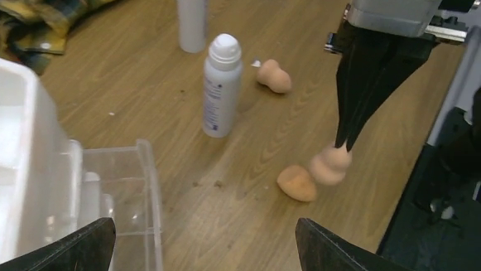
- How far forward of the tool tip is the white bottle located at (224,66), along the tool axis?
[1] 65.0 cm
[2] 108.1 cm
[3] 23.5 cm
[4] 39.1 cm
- 3
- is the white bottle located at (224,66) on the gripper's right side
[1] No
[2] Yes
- 2
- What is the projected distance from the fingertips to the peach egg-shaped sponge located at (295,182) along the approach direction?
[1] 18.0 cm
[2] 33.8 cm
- 1
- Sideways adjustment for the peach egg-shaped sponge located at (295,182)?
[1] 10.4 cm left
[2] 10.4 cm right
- 2
